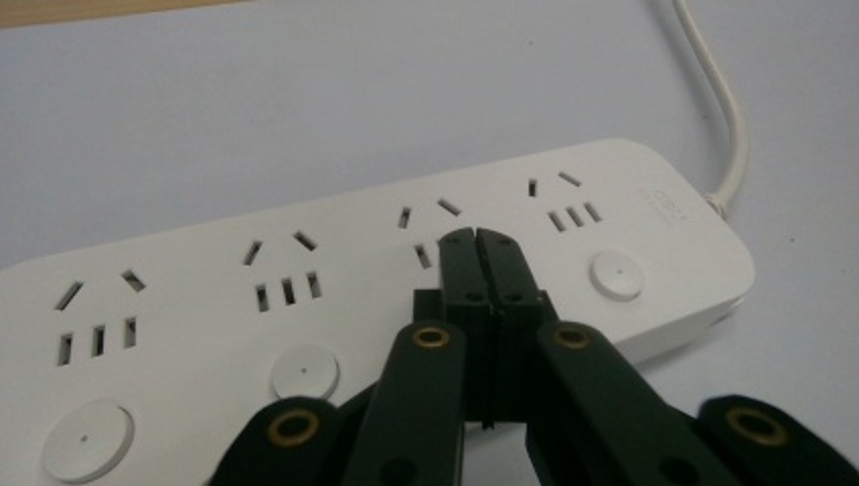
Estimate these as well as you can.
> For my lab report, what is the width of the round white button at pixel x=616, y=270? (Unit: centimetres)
1.5 centimetres
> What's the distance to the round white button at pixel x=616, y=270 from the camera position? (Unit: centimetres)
12.0 centimetres
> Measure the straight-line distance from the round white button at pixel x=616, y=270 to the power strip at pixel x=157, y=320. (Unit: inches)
4.6 inches
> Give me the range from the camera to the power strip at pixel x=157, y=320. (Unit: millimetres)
102 millimetres
